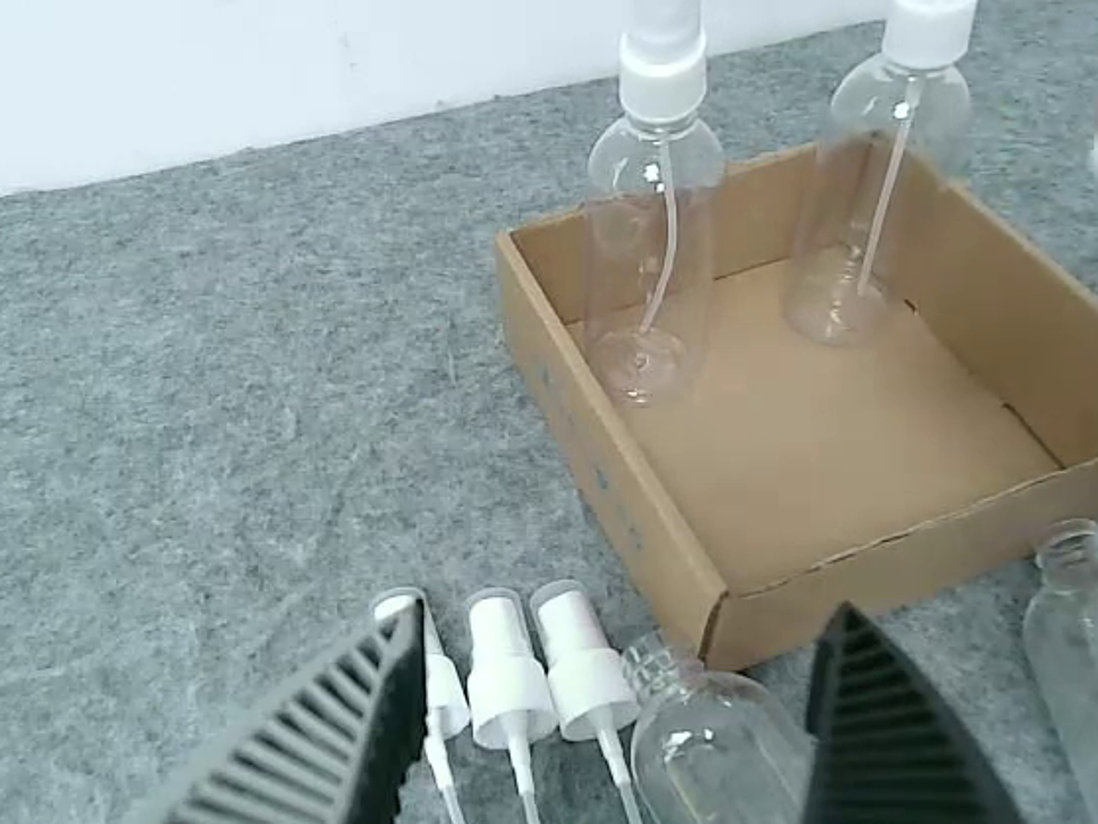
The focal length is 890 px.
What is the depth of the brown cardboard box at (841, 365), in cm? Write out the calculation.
Actual size ~ 18.4 cm
Opposite edges: (572, 470), (1069, 278)
Apparent size = sqrt((1069 - 572)**2 + (470 - 278)**2) = 533 px
Distance from the camera = focal length * actual size / apparent size = 890 * 18.4 / 533 = 30.7 cm
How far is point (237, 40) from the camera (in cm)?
45.8
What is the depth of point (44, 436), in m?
0.361
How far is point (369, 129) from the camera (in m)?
0.473
